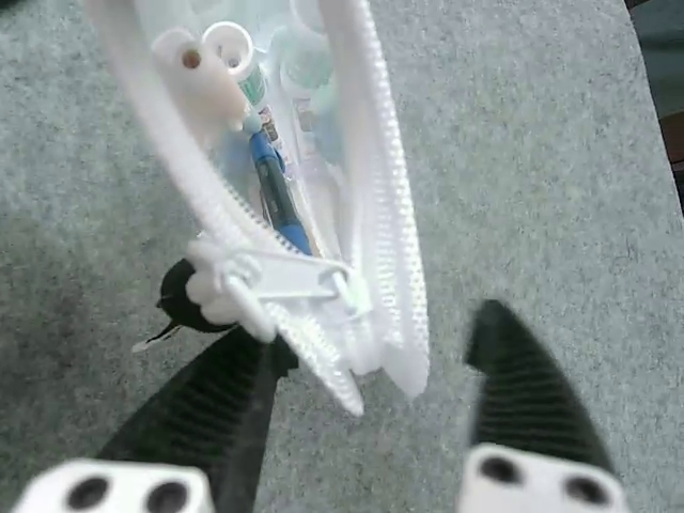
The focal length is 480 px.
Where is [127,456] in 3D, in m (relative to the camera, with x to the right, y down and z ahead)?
(-0.033, 0.032, 0.077)

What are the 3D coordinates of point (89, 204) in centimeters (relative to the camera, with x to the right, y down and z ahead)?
(-12.8, -2.4, 25.2)

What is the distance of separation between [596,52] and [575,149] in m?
0.088

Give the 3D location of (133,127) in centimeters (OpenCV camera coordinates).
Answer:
(-11.0, -6.7, 26.4)

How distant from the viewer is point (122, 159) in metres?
0.260

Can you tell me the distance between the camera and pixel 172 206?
0.874 feet

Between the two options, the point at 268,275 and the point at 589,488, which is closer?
the point at 589,488

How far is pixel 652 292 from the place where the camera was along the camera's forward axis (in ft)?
1.285

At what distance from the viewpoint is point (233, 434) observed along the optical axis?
0.087 m

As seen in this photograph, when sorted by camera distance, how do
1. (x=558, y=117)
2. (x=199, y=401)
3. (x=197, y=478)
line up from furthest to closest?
(x=558, y=117) > (x=199, y=401) > (x=197, y=478)

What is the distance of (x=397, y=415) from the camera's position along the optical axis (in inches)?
11.85

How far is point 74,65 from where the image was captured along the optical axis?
10.06 inches

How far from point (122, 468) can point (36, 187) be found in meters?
0.218

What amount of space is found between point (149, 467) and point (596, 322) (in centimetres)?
37.1

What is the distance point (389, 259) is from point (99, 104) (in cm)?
22.0

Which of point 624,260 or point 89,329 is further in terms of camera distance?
point 624,260

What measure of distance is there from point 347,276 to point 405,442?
0.746 ft

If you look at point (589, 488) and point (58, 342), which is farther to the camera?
point (58, 342)

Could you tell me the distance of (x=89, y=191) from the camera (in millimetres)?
253

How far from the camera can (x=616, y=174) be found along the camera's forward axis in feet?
1.280

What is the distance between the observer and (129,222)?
10.15 inches

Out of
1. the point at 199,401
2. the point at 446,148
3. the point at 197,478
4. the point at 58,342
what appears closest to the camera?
the point at 197,478
